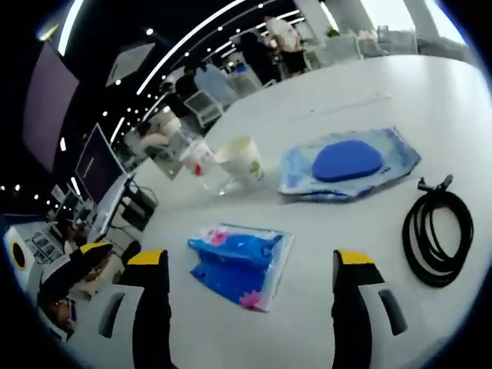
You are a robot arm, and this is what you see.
the paper cup @ [238, 157] real width: 6 cm
